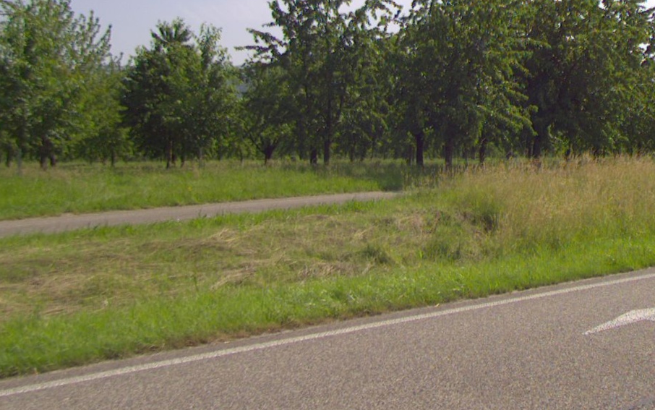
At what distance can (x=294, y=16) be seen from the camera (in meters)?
28.3

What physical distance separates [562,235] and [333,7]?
19277mm

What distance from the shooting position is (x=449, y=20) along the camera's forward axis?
21349 millimetres

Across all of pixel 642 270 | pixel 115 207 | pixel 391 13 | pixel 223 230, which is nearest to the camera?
pixel 642 270

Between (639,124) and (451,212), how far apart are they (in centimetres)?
2592

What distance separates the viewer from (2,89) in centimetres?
2029

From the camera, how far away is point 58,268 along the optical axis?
929 cm

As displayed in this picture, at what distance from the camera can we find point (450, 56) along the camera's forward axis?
76.2 feet

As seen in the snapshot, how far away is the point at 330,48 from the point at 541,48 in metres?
8.11

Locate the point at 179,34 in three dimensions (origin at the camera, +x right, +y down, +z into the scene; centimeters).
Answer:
(-657, -743, 3291)

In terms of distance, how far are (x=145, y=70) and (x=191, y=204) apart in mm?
18158

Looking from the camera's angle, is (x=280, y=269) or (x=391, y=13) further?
(x=391, y=13)

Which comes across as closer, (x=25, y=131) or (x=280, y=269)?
(x=280, y=269)

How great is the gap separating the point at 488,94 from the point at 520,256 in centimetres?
1387

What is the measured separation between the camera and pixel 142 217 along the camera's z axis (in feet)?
44.6

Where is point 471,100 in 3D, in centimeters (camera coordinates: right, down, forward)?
(479, -333, 2340)

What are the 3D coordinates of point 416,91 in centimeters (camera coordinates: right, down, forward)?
(294, -362, 2342)

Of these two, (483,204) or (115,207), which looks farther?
(115,207)

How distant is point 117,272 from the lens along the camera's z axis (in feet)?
28.2

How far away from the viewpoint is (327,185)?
18.1m

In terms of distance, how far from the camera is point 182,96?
2535cm

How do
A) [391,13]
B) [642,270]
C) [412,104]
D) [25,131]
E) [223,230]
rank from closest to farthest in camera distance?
[642,270]
[223,230]
[25,131]
[412,104]
[391,13]

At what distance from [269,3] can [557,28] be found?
1167 cm
